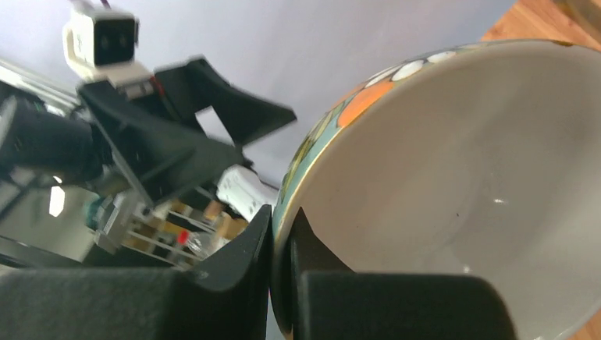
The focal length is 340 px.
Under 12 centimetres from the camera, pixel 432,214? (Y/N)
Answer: N.
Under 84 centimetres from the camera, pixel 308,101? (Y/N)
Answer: Y.
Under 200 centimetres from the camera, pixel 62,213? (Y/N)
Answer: N.
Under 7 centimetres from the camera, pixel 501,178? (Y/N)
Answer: N.
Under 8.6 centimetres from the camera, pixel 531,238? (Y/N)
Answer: N.
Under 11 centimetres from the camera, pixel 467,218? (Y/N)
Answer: N.
